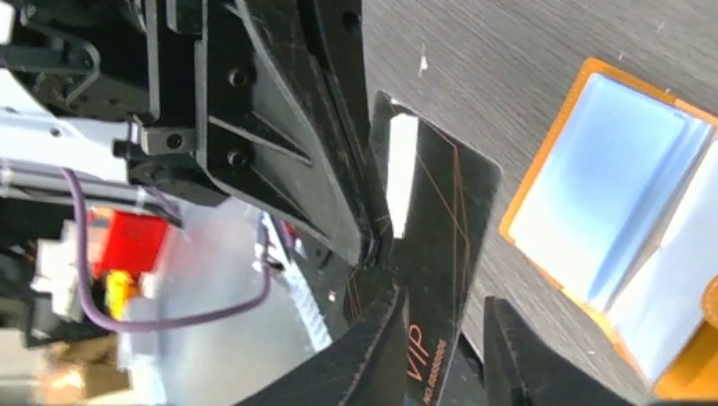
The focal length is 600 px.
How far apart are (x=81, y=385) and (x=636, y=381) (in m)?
3.322

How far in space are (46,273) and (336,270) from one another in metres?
1.111

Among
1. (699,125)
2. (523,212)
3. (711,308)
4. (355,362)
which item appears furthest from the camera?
(523,212)

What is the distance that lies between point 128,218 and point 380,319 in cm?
80.4

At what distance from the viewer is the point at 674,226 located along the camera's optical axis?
22.8 centimetres

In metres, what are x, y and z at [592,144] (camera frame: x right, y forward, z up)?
(0.111, 0.274, 0.028)

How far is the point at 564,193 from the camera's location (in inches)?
11.14

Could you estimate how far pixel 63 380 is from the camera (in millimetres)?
3252

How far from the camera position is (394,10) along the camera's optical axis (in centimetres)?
46.7

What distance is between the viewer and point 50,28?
0.957ft

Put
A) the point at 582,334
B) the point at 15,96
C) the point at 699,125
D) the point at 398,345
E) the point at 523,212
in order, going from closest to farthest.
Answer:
1. the point at 398,345
2. the point at 699,125
3. the point at 582,334
4. the point at 523,212
5. the point at 15,96

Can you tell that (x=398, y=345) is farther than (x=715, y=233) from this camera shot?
No

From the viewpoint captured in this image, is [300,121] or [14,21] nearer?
[300,121]

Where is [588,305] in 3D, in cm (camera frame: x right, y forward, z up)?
(10.7, 26.5, -4.8)

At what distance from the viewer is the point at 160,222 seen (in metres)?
0.881

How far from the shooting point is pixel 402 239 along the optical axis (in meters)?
0.183

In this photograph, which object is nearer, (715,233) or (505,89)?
(715,233)

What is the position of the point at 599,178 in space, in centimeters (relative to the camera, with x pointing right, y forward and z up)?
(11.2, 26.7, 1.2)

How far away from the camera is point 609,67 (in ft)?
0.922

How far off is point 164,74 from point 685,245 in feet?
0.677

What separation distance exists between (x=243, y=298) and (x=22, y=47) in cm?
36.1

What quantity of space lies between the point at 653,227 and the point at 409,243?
0.124m

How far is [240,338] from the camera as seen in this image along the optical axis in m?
0.619
